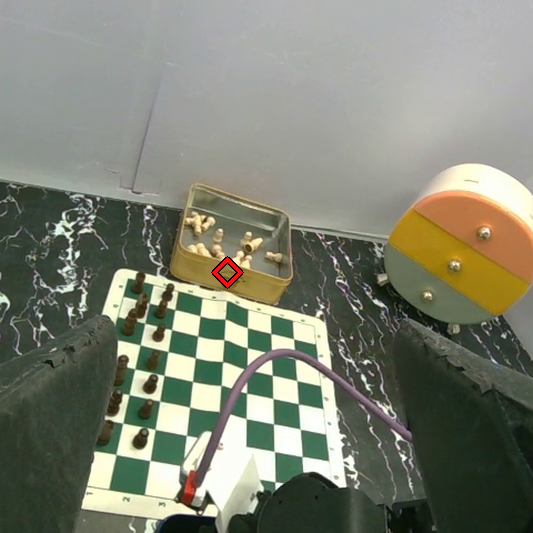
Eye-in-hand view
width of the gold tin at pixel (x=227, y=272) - 19.6 cm.
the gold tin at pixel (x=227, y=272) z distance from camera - 71.9 cm.
